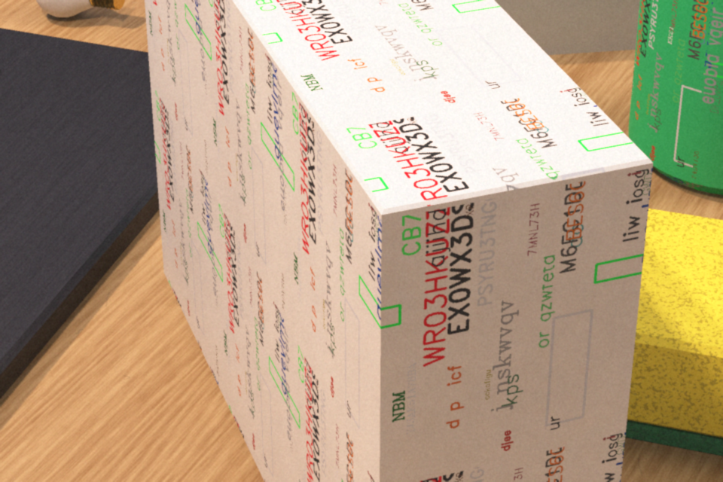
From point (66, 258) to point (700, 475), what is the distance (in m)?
0.216

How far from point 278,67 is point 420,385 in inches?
3.26

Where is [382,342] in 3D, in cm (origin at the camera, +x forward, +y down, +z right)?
(38.1, 2.1, 0.4)

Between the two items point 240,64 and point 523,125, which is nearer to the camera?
point 523,125

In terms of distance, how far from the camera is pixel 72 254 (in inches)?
23.44

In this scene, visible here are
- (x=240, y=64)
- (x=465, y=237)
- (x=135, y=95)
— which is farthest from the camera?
(x=135, y=95)

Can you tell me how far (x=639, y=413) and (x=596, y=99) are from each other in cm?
21.2

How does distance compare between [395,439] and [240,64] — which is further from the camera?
[240,64]

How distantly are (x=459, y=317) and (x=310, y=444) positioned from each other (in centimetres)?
8.6

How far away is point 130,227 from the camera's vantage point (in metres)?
0.617

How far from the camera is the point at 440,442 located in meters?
0.402

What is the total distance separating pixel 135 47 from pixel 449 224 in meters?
0.400

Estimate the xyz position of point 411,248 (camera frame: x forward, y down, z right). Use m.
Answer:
(0.371, 0.002, 0.010)

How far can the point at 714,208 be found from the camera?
642mm

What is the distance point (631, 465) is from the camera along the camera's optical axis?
52.4cm

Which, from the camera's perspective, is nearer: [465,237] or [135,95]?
[465,237]

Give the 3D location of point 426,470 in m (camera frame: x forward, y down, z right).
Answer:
(0.405, 0.051, 0.015)

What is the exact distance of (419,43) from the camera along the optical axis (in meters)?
0.426

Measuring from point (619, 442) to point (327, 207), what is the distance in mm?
89

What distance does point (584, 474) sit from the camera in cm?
42.3

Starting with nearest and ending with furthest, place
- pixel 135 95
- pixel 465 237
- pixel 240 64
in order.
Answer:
1. pixel 465 237
2. pixel 240 64
3. pixel 135 95

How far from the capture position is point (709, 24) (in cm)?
61.2

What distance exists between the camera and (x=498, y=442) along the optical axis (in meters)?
0.408
